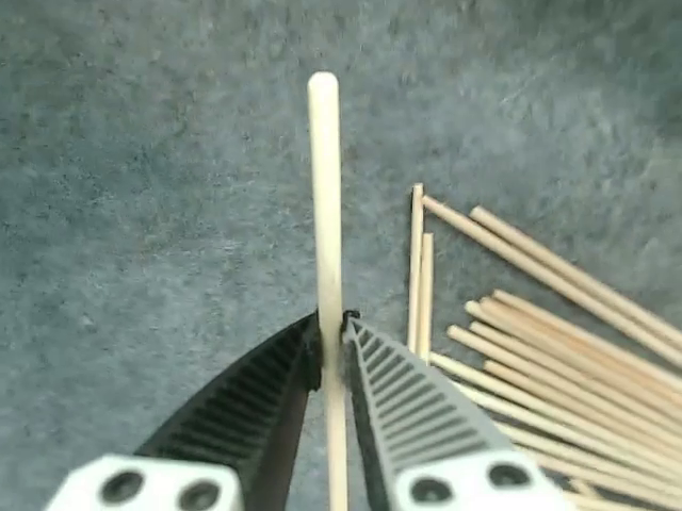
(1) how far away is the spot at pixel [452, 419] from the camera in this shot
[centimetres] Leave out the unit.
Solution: 8.5
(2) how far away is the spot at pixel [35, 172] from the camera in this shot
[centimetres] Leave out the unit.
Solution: 25.0
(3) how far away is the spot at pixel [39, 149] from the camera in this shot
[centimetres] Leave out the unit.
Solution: 24.8
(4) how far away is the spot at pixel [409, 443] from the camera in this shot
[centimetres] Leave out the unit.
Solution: 8.1
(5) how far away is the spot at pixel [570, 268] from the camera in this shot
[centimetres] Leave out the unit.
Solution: 21.7
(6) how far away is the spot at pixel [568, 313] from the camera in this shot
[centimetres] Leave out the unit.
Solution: 22.2
